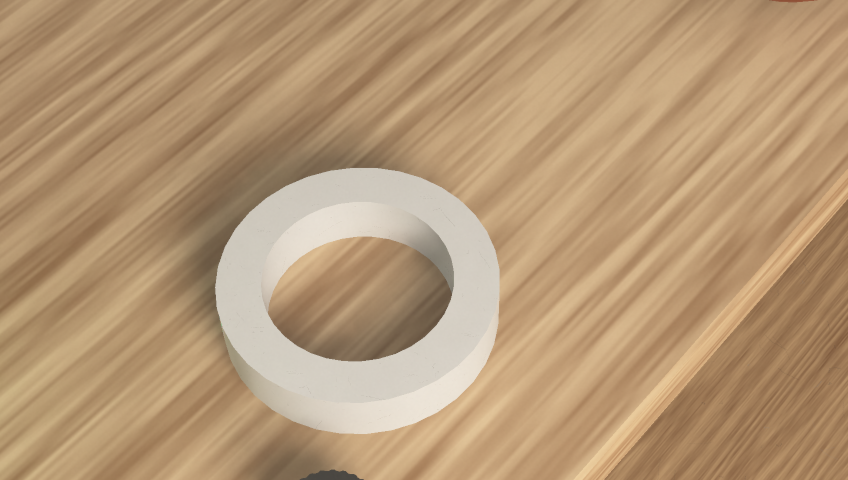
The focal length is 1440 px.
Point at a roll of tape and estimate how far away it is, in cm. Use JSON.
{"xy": [370, 383], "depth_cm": 53.9}
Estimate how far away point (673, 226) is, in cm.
60.9
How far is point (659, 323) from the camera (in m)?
0.58
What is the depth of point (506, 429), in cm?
55.4
